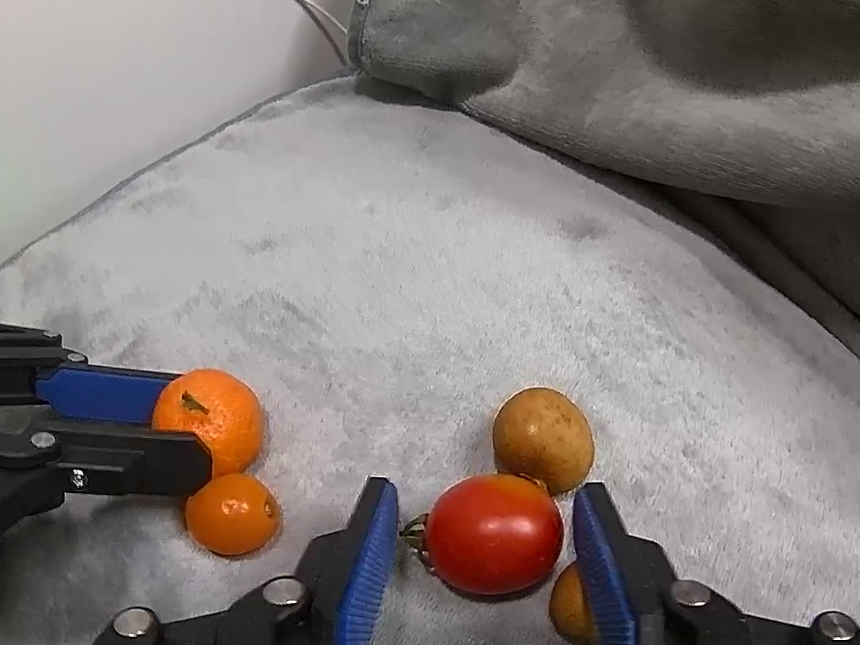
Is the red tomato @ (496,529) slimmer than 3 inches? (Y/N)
Y

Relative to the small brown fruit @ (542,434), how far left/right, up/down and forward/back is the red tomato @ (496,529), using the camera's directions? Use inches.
Left 0.5 inches / down 0.8 inches / back 0.7 inches

